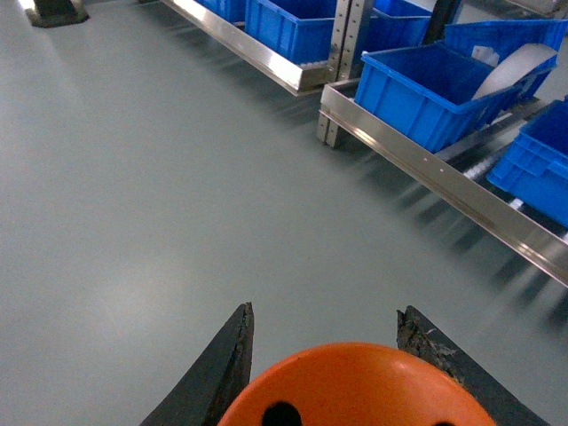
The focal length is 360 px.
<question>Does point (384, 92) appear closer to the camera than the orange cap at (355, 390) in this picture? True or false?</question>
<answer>False.</answer>
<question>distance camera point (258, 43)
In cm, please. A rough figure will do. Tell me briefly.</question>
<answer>The depth of point (258, 43) is 142 cm.</answer>
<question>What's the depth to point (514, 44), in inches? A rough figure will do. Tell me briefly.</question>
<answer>From where the picture was taken, point (514, 44) is about 49 in away.</answer>
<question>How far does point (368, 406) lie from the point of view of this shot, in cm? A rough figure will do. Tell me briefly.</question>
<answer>The depth of point (368, 406) is 7 cm.</answer>
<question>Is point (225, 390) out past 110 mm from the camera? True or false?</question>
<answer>False.</answer>
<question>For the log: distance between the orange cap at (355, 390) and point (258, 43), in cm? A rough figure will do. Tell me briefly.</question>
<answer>Straight-line distance, the orange cap at (355, 390) to point (258, 43): 155 cm.</answer>
